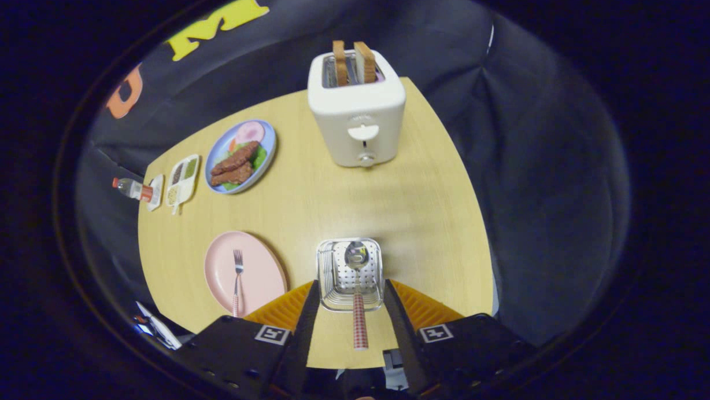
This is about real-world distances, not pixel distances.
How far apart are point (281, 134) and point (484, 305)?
1.937 feet

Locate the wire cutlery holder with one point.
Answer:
[350,275]

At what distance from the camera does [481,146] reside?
22.96 inches

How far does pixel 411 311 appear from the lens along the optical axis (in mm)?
89

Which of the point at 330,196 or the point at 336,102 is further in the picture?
the point at 330,196

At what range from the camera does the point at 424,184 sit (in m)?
0.32

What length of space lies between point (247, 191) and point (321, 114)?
0.842ft

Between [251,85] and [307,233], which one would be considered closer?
[307,233]

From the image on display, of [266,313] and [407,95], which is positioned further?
[407,95]

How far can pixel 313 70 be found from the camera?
219 millimetres

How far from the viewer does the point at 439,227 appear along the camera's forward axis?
28.9 cm

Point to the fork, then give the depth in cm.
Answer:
(239,271), 28.5 cm

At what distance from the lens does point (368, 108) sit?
18.6 cm

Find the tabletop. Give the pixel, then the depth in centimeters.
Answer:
[432, 223], 29.3 centimeters

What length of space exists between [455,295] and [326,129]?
1.171ft

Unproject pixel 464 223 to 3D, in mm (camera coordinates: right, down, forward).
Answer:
(193, 46, 286)

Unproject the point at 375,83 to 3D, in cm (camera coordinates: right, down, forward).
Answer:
(2.5, -16.6, 18.6)

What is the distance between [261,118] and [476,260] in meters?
0.60

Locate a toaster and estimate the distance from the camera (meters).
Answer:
(356,110), 0.187 meters

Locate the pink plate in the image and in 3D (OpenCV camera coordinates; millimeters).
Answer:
(265,281), at (-164, 167, 279)

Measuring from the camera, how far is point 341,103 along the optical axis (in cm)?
18.2

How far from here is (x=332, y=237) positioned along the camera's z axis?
0.30 meters
